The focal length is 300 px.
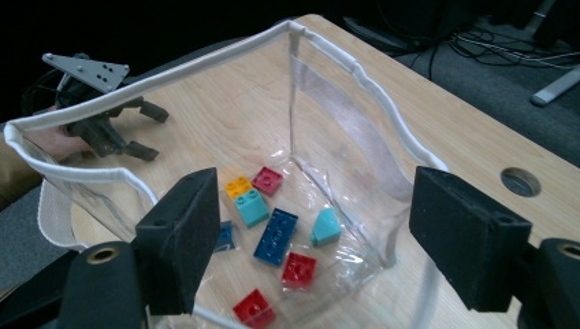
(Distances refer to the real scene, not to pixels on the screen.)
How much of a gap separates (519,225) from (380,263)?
298 millimetres

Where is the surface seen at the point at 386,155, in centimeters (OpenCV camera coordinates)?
(7.7, -0.8, 23.3)

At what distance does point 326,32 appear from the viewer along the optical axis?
0.650m

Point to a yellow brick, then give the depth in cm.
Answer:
[237,185], 38.4 cm

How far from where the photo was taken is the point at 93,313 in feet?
0.154

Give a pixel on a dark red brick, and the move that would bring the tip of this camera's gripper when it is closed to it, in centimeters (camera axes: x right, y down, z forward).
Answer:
(267,180), offset (-3.8, 1.2, 29.0)

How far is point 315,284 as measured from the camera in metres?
0.328

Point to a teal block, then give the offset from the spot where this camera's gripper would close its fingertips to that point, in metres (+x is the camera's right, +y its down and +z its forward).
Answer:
(252, 207), offset (-0.053, 0.043, 0.249)

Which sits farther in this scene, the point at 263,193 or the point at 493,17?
the point at 493,17

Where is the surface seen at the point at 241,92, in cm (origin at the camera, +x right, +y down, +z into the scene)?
(-8.5, -13.0, 53.1)

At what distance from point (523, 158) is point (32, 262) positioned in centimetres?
142.4

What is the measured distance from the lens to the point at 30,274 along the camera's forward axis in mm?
1007

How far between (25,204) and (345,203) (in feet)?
4.534

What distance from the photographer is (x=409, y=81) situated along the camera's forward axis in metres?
0.540

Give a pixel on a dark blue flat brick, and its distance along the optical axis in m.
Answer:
(275,237), 0.348 m

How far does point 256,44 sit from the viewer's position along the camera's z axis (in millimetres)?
247

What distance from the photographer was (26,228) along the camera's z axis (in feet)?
3.658

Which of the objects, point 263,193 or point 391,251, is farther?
point 263,193

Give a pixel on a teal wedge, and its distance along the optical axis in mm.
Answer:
[326,226], 333 mm

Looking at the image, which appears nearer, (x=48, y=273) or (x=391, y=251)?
(x=391, y=251)

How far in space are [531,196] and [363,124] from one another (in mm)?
291

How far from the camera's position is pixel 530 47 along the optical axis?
1.754 meters
